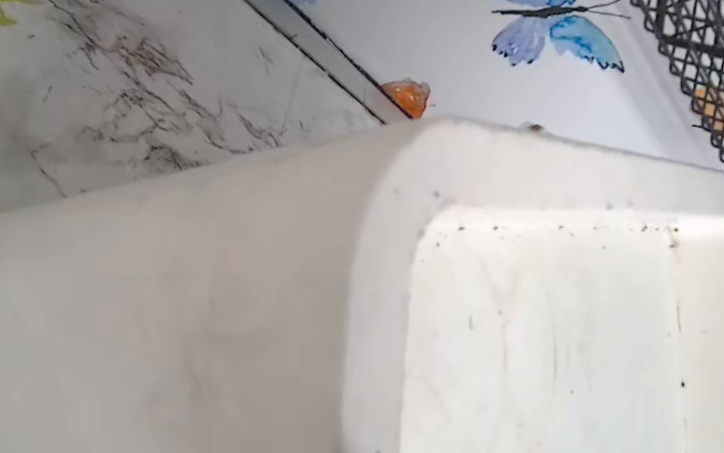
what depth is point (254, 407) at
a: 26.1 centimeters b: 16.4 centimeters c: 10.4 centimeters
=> c: 10.4 centimeters
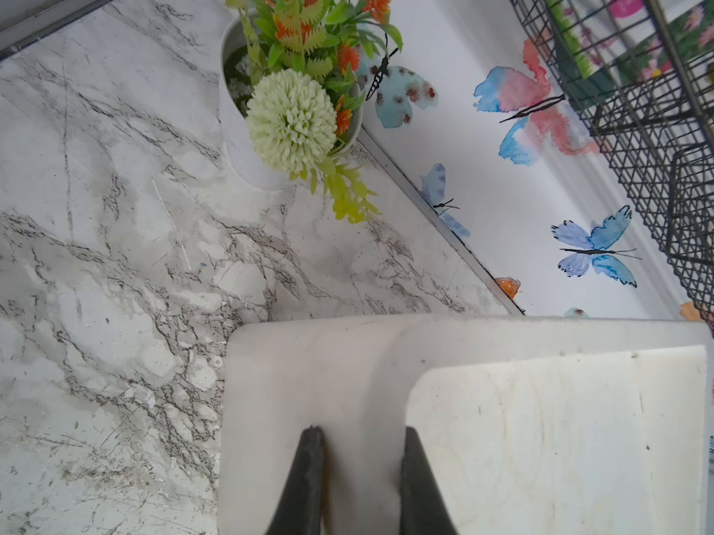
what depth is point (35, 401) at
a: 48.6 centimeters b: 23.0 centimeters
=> b: 23.0 centimeters
